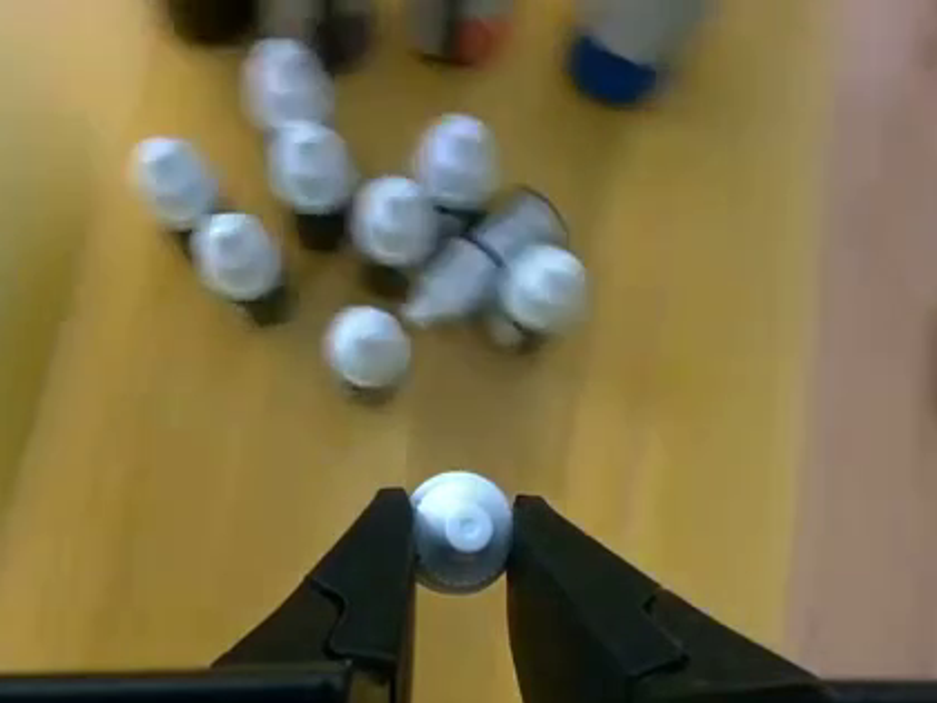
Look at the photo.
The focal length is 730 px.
Query: Judging by the image, how wide do you think the small bottle at <308, 159> is in centimeters? Number only.
Result: 2.0
Query: Based on this photo, what's the distance between the yellow tray at <90, 458> and the small bottle at <308, 159> in centimeters? Number only.
Result: 10.0
Query: What's nearer the camera in this picture, the yellow tray at <90, 458> or the tiny bottle at <393, 215>?
Result: tiny bottle
